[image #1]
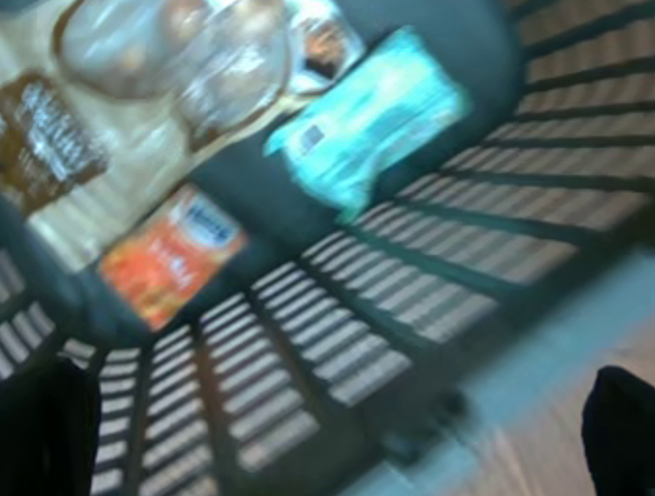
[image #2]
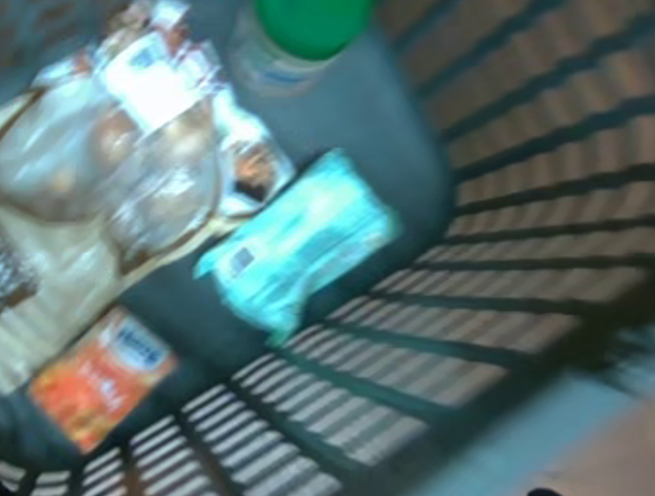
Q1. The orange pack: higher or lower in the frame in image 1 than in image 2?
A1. higher

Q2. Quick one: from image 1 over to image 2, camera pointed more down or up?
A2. up

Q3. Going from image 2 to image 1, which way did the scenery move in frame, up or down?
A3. up

